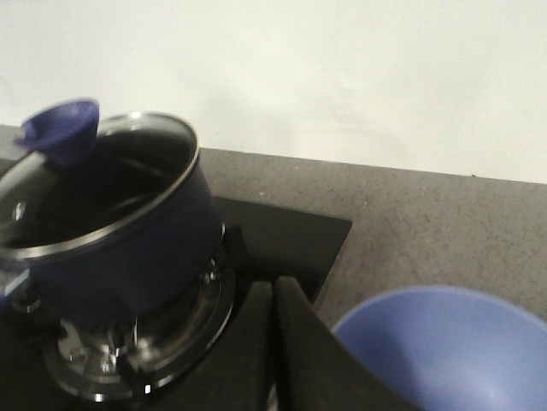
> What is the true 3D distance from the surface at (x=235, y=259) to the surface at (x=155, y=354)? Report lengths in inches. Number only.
4
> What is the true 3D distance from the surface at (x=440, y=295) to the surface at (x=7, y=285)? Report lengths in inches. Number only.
11
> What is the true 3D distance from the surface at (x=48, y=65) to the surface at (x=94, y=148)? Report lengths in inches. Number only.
18
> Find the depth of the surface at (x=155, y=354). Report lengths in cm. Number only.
34
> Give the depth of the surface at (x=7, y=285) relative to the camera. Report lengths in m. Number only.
0.25
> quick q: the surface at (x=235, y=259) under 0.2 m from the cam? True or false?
false
